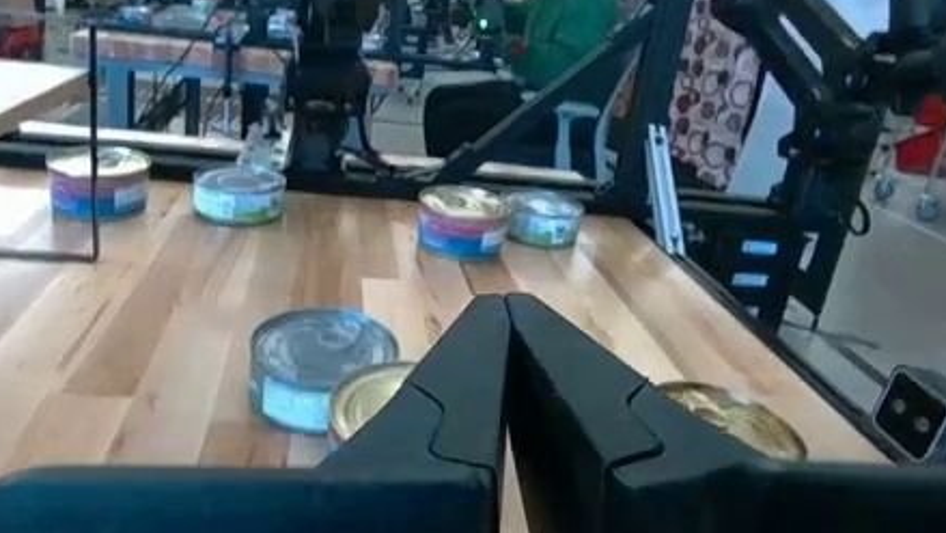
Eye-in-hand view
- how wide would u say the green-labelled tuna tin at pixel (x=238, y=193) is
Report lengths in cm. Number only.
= 8.1
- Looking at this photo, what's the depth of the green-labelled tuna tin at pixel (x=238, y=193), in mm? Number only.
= 633
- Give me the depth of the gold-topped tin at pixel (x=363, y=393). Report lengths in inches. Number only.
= 13.8
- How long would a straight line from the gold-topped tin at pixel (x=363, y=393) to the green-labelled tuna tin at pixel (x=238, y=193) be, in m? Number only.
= 0.335
